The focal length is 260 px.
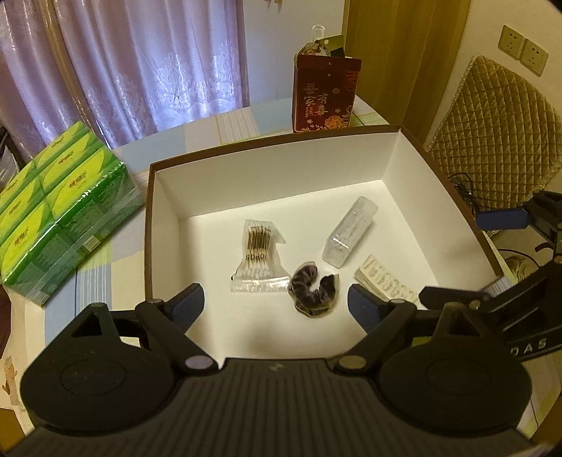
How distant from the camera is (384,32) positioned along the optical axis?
1.559ft

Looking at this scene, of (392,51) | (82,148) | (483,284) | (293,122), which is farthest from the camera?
(392,51)

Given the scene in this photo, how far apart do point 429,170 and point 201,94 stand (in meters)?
1.31

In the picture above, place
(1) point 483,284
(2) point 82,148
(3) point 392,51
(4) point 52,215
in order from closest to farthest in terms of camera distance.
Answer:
(1) point 483,284
(4) point 52,215
(2) point 82,148
(3) point 392,51

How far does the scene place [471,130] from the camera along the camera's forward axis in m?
0.62

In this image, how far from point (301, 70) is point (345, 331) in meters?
0.37

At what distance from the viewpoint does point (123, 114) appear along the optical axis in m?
1.12

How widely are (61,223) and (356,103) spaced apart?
62.3 centimetres

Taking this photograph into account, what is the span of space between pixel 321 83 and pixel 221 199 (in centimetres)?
24.4

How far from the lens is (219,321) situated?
0.29 meters

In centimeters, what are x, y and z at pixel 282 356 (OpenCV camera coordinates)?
(0.7, 15.0, 26.9)

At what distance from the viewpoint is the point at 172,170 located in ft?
0.96

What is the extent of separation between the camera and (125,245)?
0.35 m

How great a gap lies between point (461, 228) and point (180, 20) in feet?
4.32

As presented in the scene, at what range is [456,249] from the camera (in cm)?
26.5

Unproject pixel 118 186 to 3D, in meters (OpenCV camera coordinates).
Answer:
(-0.223, -0.053, 0.320)

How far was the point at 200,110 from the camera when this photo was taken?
1.34m

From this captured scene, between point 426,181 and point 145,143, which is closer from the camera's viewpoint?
point 426,181

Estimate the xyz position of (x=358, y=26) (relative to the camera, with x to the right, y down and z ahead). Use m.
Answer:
(0.188, -0.451, 0.449)

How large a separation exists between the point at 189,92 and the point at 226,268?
124.4cm

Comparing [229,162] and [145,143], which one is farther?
[145,143]

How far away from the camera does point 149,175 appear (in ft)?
0.88
